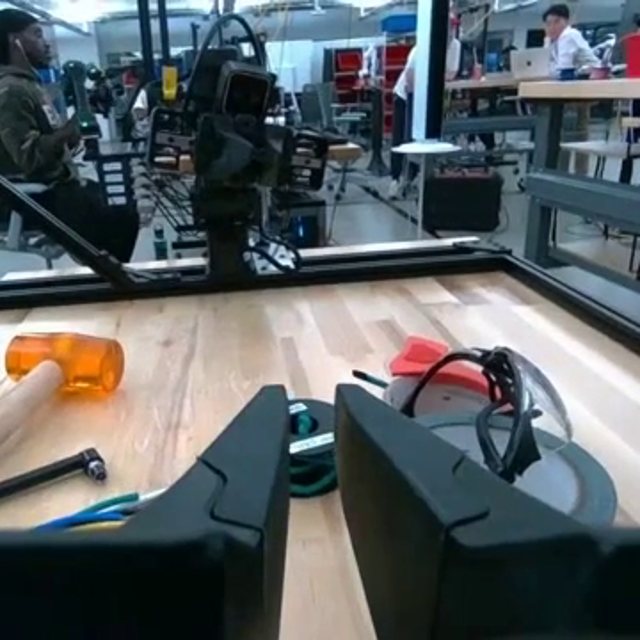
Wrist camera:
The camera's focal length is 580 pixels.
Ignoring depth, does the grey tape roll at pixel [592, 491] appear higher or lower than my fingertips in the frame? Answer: Lower.
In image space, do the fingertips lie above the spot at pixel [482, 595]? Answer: Yep.
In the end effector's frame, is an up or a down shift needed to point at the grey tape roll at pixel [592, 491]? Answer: Down.
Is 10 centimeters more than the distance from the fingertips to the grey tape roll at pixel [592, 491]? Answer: Nope.
